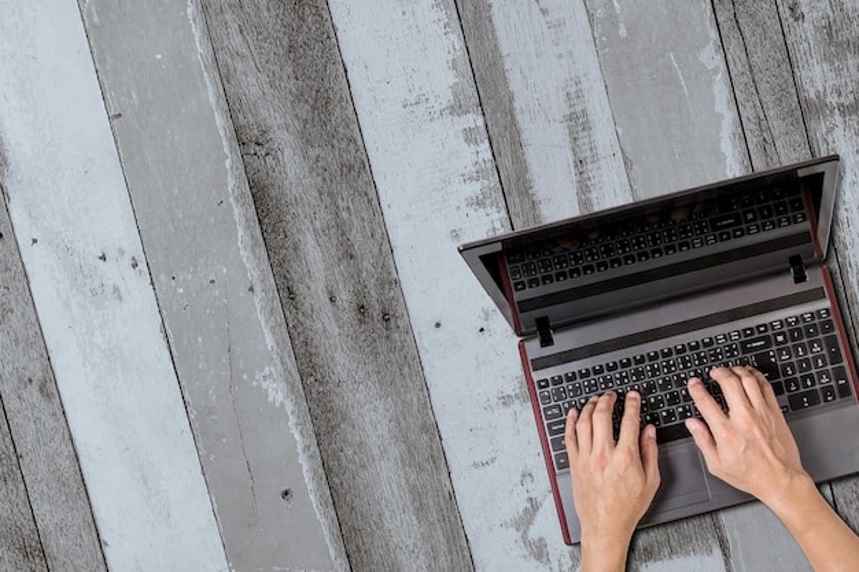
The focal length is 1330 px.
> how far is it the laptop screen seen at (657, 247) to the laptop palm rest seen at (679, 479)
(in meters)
0.27
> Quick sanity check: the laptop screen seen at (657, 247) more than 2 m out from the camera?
no
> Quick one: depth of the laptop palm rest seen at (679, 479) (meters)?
1.51
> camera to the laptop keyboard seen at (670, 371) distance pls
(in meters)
1.49
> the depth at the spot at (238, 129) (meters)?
1.55
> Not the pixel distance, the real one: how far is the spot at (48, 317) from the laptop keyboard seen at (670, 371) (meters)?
0.73
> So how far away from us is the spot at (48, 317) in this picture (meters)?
1.58
